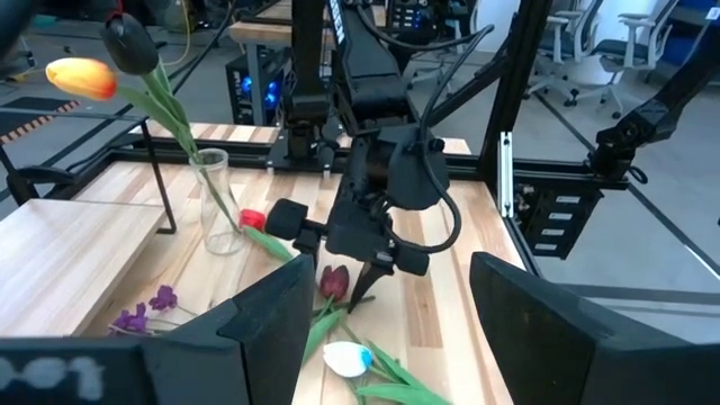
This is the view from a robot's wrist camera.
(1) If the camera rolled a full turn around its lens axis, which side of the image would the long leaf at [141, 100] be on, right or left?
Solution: Left.
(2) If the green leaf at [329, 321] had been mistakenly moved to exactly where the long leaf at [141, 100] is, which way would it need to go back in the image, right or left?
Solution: Right.
